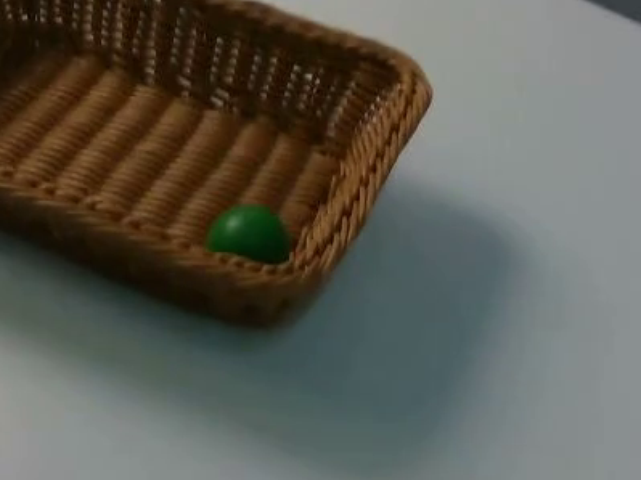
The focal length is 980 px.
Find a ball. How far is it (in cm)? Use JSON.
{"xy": [249, 233], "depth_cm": 49.1}
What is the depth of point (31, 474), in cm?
44.4
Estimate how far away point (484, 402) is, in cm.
48.3
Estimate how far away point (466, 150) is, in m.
0.594
